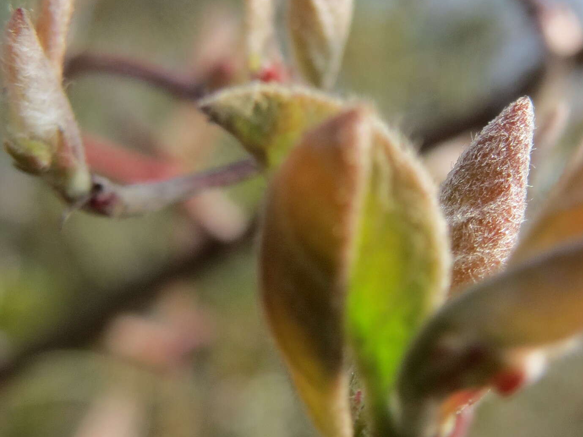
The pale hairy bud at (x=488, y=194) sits 62 millimeters from the camera.
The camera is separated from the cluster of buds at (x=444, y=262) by 49 millimeters.
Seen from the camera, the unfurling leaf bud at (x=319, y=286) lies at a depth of 47 millimeters.
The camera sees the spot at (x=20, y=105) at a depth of 62 millimeters.
